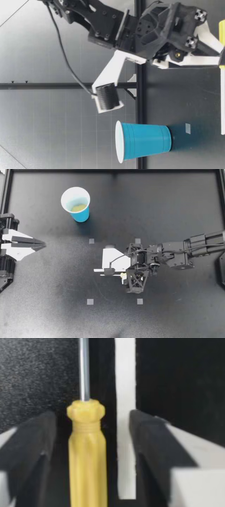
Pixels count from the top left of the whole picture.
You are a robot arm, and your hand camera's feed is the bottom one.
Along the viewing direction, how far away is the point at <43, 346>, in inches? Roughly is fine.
6
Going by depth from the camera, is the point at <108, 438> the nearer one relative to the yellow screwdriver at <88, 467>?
no
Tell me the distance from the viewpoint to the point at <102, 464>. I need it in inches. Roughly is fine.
6
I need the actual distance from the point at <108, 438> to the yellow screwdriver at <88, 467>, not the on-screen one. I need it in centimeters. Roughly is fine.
3
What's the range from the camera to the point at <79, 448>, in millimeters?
141
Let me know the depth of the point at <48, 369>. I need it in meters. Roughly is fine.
0.16
